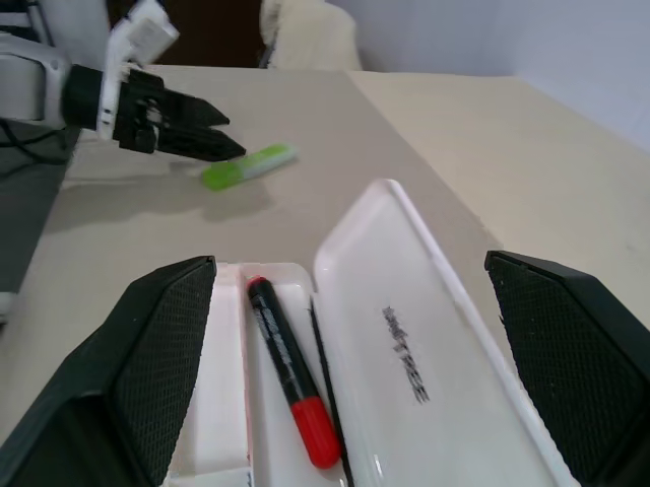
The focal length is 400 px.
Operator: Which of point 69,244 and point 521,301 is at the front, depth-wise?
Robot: That would be point 521,301.
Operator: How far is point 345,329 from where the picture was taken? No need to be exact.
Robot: The camera is 25 centimeters from point 345,329.
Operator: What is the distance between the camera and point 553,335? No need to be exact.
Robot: Roughly 7 centimeters from the viewpoint.
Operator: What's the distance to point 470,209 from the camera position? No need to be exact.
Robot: I'd estimate 42 centimeters.
